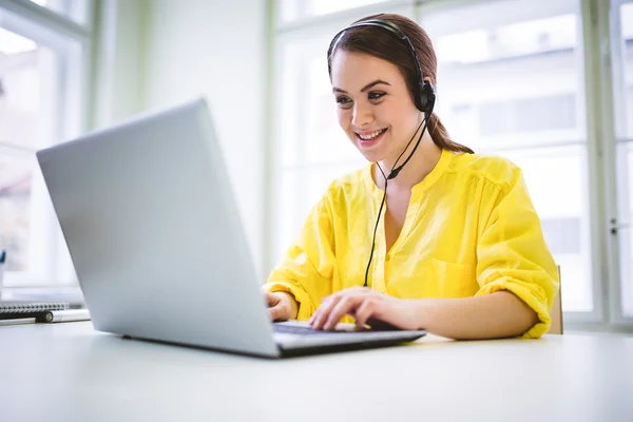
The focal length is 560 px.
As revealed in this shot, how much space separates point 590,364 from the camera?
0.56 m

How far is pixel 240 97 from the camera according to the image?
126 inches

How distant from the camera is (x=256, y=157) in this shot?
312 centimetres

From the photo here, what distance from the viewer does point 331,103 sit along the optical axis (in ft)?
10.7

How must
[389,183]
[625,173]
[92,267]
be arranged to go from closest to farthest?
[92,267] < [389,183] < [625,173]

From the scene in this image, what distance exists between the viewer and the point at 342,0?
128 inches

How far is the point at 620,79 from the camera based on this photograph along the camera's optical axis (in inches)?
94.0

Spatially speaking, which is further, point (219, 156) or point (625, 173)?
point (625, 173)

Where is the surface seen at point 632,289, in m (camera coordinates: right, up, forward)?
(1.30, -0.32, 2.29)

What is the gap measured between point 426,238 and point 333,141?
6.88 ft

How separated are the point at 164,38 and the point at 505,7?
6.71 feet

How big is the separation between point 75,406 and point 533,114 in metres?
2.81

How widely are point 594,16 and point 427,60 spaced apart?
162 centimetres

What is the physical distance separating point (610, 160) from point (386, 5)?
1356 millimetres

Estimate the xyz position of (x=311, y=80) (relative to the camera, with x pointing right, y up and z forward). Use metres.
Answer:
(-0.03, 0.77, 3.29)

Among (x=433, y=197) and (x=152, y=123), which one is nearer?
(x=152, y=123)

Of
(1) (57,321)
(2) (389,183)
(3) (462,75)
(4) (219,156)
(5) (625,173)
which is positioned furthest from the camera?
(3) (462,75)

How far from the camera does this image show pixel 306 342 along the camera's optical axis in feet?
1.83

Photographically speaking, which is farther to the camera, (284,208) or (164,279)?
(284,208)

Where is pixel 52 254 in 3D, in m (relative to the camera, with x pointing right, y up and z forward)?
(-1.47, -0.24, 3.10)

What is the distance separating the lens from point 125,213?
0.63 meters

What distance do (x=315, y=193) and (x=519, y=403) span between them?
2.80m

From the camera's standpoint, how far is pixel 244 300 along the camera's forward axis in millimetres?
513
